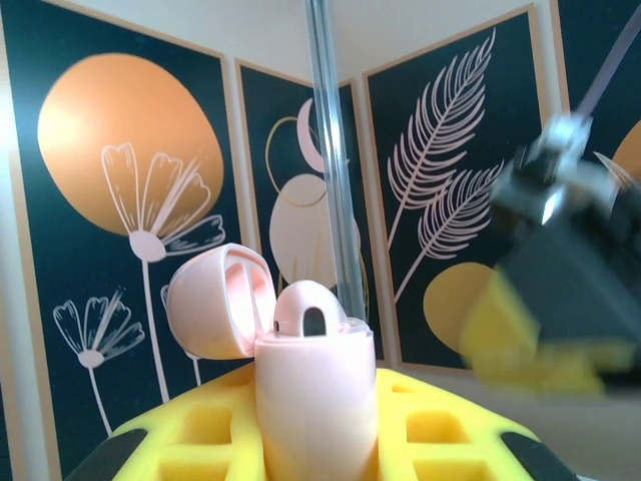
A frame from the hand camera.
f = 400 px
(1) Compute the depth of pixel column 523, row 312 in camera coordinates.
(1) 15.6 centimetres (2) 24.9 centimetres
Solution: (1) 15.6 centimetres
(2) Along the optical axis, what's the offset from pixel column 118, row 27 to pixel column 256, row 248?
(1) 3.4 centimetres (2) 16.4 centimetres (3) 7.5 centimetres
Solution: (2) 16.4 centimetres
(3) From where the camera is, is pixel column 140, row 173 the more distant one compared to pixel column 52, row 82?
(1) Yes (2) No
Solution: (1) Yes
